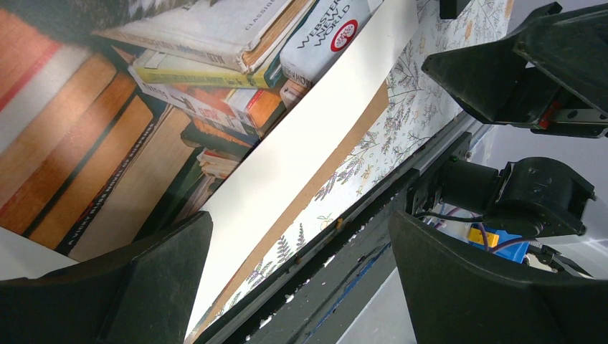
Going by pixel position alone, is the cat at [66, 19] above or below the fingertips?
The cat at [66, 19] appears above the fingertips in the camera image.
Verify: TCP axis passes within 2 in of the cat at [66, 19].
Nope.
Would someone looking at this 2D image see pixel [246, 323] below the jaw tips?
Yep.
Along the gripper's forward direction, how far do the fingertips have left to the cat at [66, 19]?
Still 0.6 in.
